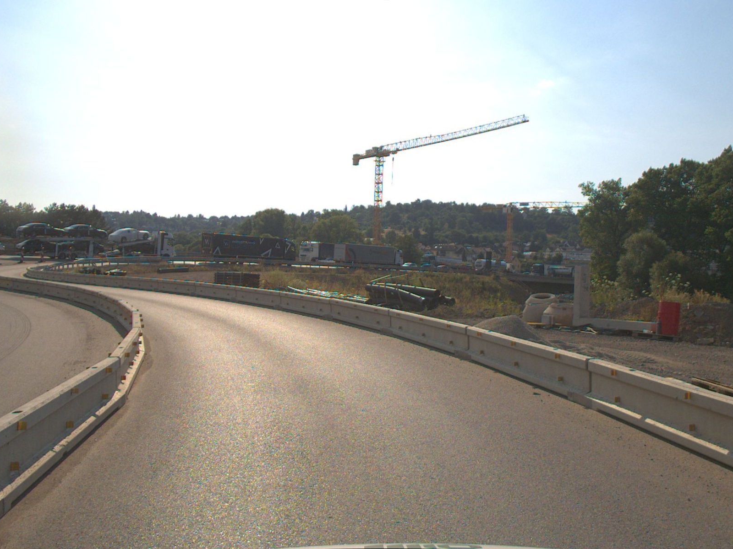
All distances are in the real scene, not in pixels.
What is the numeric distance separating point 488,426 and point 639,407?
1.52 m

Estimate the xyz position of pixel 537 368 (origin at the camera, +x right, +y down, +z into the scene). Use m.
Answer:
(2.26, 1.18, 9.72)

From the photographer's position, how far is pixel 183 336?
15.7 m

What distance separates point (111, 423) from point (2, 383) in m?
3.50

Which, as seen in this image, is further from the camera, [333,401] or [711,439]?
[333,401]

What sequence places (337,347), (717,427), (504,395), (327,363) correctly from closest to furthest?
(717,427) < (504,395) < (327,363) < (337,347)

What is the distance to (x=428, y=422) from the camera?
24.3ft

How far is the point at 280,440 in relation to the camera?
21.7 feet

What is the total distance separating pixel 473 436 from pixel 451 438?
0.78 ft

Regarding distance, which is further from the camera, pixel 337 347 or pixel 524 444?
pixel 337 347

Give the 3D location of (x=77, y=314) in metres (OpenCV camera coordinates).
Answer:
(-8.50, 1.11, 22.00)

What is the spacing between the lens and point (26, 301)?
27428 mm

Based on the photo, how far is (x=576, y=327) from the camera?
74.7ft

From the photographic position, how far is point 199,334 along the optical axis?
16.3m

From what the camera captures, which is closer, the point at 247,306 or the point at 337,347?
the point at 337,347

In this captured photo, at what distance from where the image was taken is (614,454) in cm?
611

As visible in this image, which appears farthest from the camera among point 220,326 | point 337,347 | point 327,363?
point 220,326

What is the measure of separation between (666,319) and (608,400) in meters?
15.2

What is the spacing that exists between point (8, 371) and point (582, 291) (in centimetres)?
1705

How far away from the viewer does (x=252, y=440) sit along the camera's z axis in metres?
6.63

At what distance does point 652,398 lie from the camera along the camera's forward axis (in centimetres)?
707

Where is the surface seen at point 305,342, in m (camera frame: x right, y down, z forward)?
(-1.21, 1.29, 14.67)

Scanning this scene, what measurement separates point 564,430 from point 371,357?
223 inches
